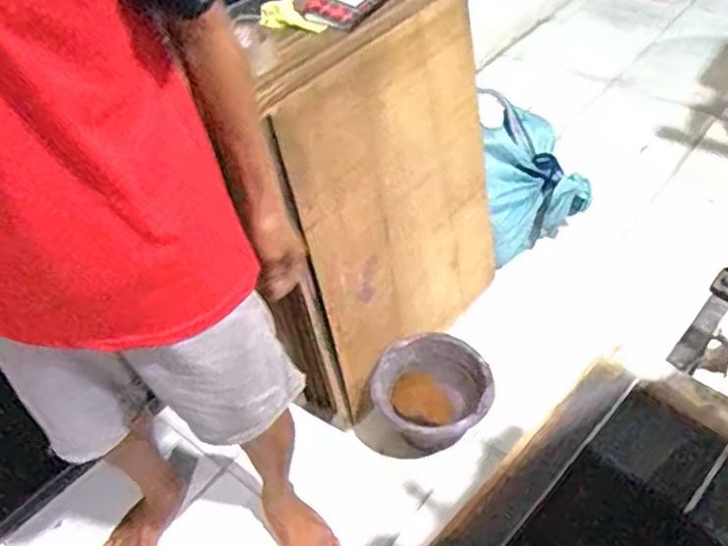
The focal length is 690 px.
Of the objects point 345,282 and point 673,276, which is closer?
point 345,282

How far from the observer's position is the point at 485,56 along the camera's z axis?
276.9 centimetres

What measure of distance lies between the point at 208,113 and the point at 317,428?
931mm

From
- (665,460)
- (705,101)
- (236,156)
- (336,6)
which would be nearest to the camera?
(665,460)

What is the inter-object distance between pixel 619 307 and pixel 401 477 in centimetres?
82.7

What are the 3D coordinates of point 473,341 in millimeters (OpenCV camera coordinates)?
(284, 177, 1794)

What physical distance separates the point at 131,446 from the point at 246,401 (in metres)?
0.621

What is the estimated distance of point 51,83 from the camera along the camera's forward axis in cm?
73.7

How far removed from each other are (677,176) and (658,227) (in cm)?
24.5

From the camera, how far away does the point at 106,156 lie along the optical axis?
0.695 m

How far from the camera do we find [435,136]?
1.494 meters

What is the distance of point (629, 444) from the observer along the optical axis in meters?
0.648

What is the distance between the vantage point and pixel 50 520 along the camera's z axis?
4.746 ft

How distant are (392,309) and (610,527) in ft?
3.217

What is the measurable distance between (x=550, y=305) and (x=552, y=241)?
0.823ft

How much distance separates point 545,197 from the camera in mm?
1921

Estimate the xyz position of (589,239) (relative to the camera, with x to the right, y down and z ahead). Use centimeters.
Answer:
(68.4, -10.3, 209.9)

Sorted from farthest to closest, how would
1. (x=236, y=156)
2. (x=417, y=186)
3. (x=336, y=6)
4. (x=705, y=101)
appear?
(x=705, y=101)
(x=417, y=186)
(x=336, y=6)
(x=236, y=156)

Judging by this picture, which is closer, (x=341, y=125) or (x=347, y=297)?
(x=341, y=125)

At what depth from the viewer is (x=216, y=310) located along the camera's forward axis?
889 millimetres

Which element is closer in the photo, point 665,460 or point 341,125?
point 665,460

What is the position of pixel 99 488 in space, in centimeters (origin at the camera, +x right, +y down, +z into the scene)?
(-56.1, 45.7, 146.6)

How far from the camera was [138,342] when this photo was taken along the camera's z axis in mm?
890
